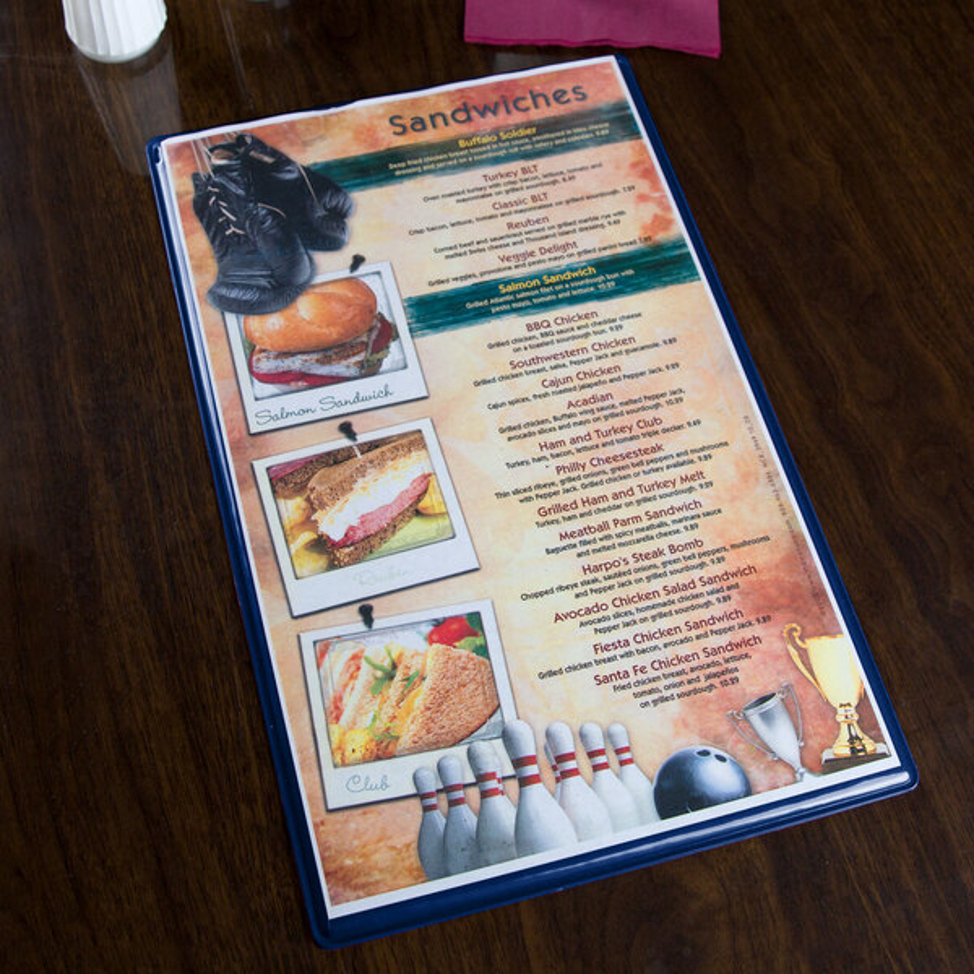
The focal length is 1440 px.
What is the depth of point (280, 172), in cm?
68.6
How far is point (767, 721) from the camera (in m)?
0.581
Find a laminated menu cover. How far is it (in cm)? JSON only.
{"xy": [507, 499], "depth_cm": 61.5}
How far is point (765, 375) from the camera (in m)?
0.650
